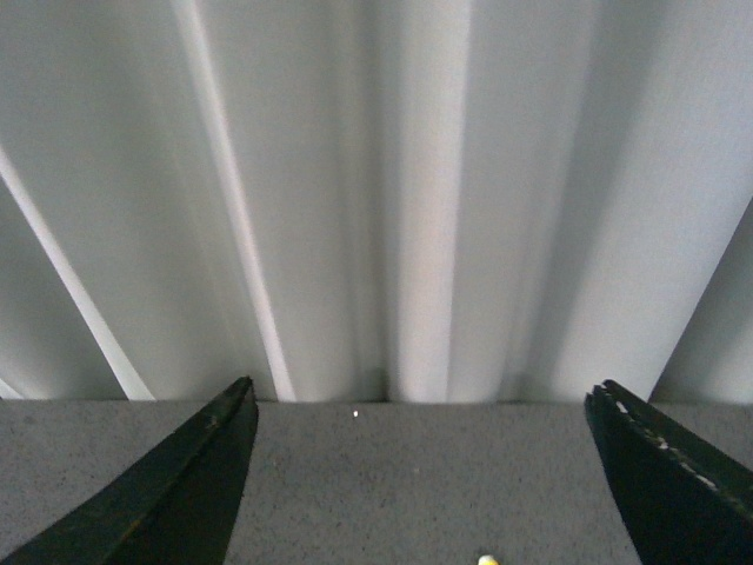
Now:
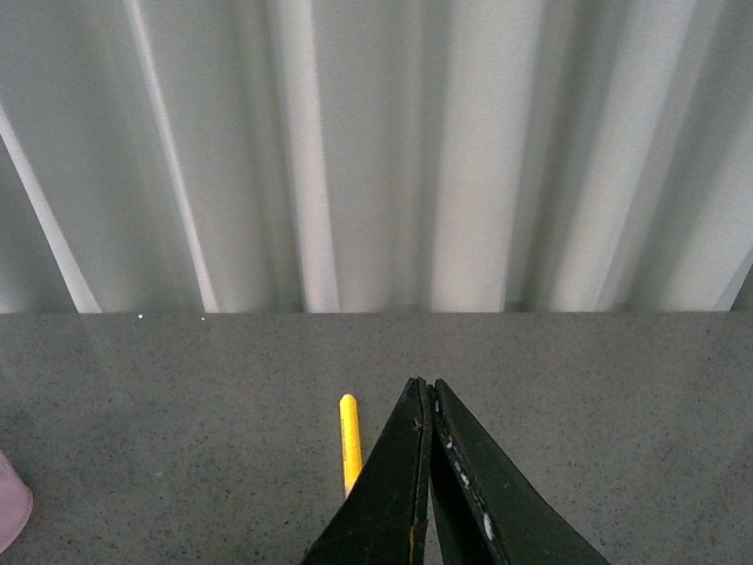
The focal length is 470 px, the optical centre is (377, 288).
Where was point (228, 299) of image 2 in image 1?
[308, 387]
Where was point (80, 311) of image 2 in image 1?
[131, 398]
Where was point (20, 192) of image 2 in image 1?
[48, 264]
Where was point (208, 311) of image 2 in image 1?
[284, 399]
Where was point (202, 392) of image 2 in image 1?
[297, 542]
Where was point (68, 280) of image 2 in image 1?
[115, 370]
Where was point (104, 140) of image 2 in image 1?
[147, 211]
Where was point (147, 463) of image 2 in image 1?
out of view
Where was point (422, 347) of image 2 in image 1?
[561, 464]
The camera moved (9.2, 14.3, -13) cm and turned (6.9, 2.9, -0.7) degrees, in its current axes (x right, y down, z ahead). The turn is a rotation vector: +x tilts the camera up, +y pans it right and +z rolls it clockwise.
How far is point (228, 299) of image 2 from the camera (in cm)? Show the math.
In image 1: (308, 387)
Lens distortion: small
With the camera's turn undone = (308, 387) rotated by (-6.9, -2.9, 0.7) degrees = (279, 448)
Disparity in y = 448 - 299 = 149 px
Pixels from centre = 448 - 288 = 160 px
Depth = (focal length * move down - pixels from centre * move ahead) / disparity = (470 * 14.3 - 160 * (-13)) / 149 = (6721 - (-2080)) / 149 = 8801 / 149 = 59.1 cm
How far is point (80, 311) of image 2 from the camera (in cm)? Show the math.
In image 1: (131, 398)
Lens distortion: small
With the camera's turn undone = (131, 398) rotated by (-6.9, -2.9, 0.7) degrees = (88, 461)
Disparity in y = 461 - 311 = 150 px
Pixels from centre = 461 - 288 = 173 px
Depth = (focal length * move down - pixels from centre * move ahead) / disparity = (470 * 14.3 - 173 * (-13)) / 150 = (6721 - (-2249)) / 150 = 8970 / 150 = 59.8 cm
